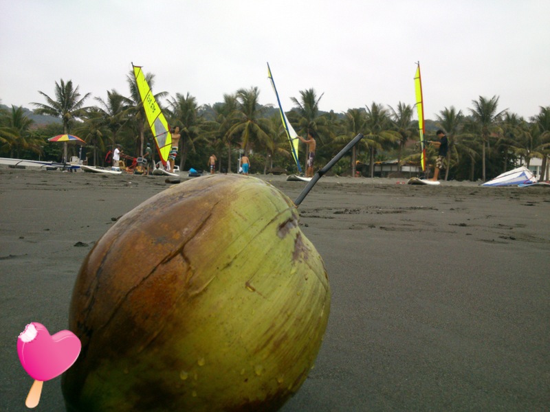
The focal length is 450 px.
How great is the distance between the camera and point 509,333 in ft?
5.46

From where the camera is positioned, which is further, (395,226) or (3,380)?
(395,226)

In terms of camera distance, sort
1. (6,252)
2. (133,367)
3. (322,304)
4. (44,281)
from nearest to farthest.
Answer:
(133,367) < (322,304) < (44,281) < (6,252)

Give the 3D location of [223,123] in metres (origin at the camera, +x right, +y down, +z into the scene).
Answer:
(-5.40, -8.66, 47.38)

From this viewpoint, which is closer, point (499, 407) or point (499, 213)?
point (499, 407)

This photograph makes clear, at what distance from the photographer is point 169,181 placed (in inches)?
364

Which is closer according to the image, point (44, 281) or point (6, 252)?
point (44, 281)

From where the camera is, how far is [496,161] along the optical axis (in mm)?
53250

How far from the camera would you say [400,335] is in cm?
160

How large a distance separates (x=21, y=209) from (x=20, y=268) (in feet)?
8.49

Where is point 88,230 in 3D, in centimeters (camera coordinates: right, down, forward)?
(-143, 19, 344)

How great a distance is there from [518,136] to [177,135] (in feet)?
154

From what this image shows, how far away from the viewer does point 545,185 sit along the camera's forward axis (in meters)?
14.4

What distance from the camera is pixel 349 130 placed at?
50562mm

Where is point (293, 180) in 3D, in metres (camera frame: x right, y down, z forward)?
(0.59, -0.82, 14.61)

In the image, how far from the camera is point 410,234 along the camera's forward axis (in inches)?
150

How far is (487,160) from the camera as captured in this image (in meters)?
52.4

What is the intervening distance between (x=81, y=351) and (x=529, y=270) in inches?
99.3

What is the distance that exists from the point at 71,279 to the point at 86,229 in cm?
153

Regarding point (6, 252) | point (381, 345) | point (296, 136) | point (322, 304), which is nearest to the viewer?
point (322, 304)

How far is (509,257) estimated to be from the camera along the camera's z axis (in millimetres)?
2932

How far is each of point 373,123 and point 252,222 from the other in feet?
175

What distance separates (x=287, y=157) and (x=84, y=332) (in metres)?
58.3
